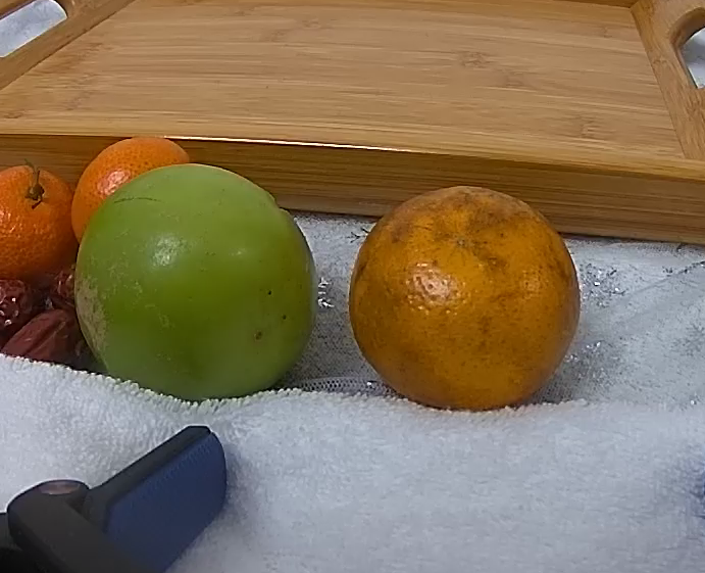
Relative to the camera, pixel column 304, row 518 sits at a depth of 5.6 inches.
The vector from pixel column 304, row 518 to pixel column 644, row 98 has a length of 9.0 inches.
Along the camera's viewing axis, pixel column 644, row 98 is 11.3 inches out.
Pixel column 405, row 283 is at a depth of 6.2 inches.
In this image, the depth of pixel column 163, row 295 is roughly 6.1 inches.
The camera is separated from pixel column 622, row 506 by 5.4 inches.
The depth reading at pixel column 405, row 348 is 6.3 inches.
